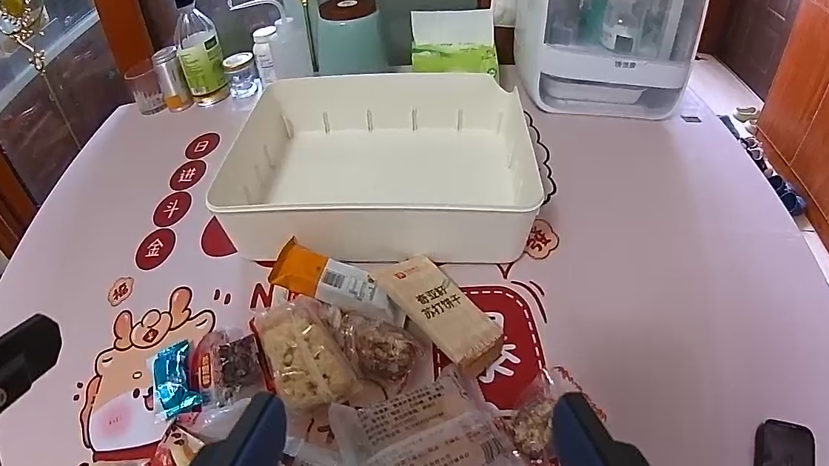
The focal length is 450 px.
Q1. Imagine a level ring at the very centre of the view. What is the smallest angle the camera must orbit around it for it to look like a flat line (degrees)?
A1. 47°.

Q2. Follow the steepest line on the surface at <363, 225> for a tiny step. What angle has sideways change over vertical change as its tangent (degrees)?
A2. 5°.

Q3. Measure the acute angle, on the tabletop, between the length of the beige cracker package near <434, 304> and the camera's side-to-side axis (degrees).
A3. 51°.

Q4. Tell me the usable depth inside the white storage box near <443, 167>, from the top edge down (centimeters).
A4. 8cm.

